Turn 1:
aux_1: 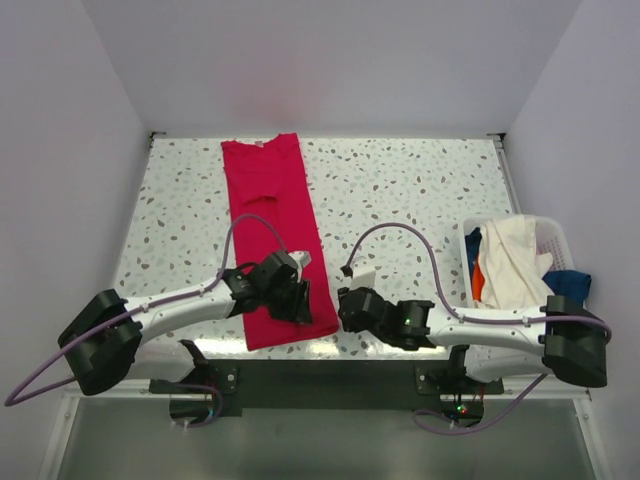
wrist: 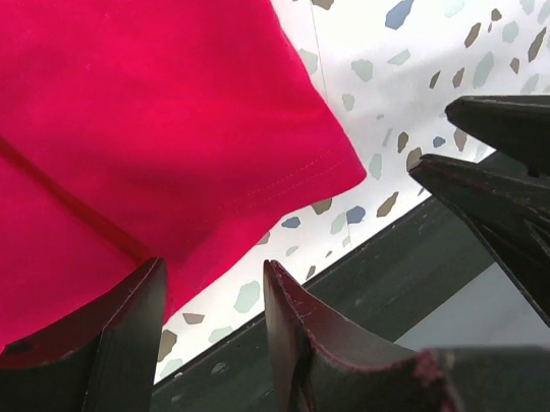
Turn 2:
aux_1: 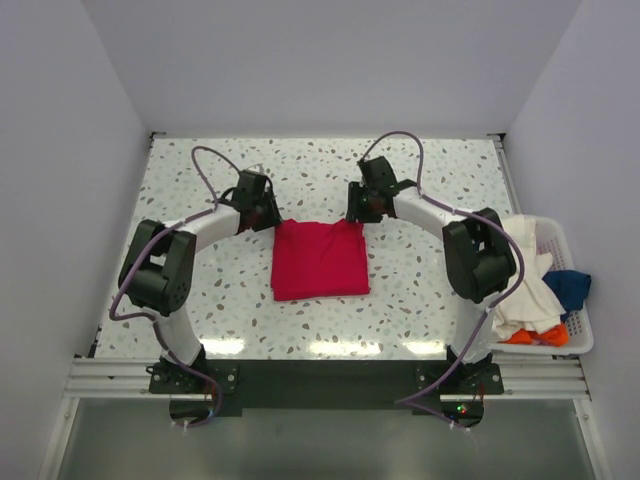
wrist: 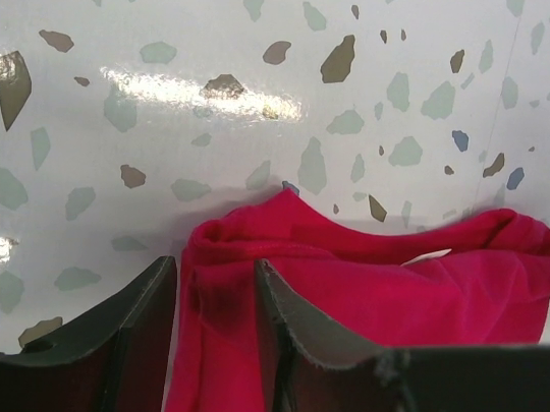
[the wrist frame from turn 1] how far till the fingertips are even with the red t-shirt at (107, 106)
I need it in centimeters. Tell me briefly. Roughly 3.3 centimetres.
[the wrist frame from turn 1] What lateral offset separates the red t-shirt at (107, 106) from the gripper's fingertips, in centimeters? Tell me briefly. About 3.5 centimetres to the left, I think.
